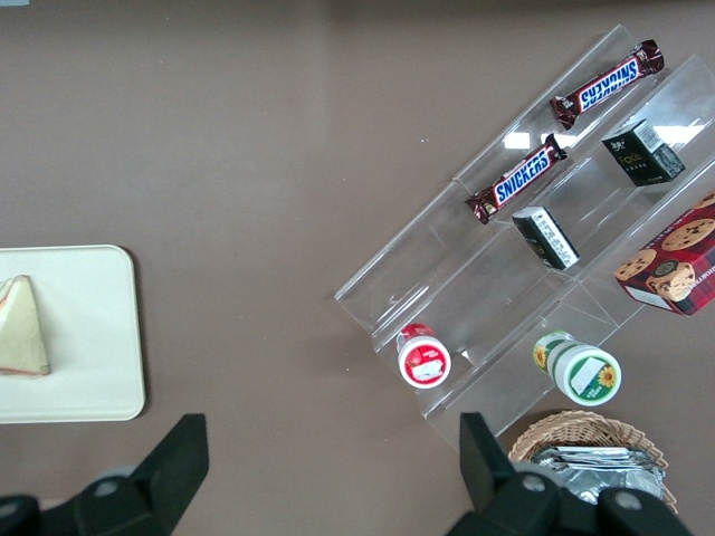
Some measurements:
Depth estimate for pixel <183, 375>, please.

Seen from the camera, pixel <183, 375> lies at a depth of 63.1 cm.

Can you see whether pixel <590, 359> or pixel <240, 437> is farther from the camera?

Between pixel <590, 359> and pixel <240, 437>, the greater distance from the camera belongs to pixel <240, 437>.

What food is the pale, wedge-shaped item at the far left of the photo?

a sandwich

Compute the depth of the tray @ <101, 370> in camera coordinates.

The distance from the camera to the tray @ <101, 370> is 63.4 cm.

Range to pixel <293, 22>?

Seen from the camera, pixel <293, 22> lies at a depth of 57.8 cm.

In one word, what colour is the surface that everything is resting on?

brown

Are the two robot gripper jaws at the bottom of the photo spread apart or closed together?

spread apart

